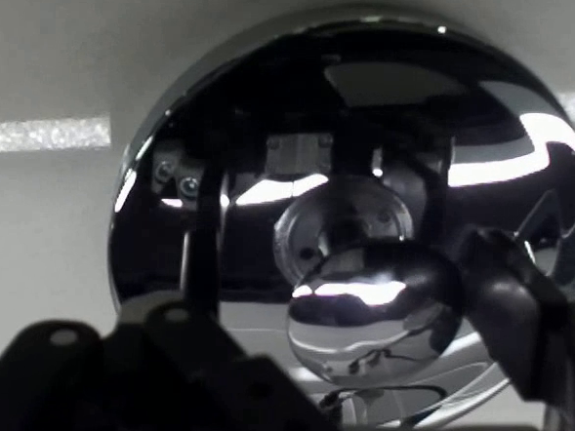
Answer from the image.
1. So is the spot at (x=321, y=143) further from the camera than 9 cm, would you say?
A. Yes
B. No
A. Yes
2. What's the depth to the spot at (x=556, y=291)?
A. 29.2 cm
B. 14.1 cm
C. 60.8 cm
B. 14.1 cm
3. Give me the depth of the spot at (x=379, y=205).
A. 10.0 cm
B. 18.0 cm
B. 18.0 cm
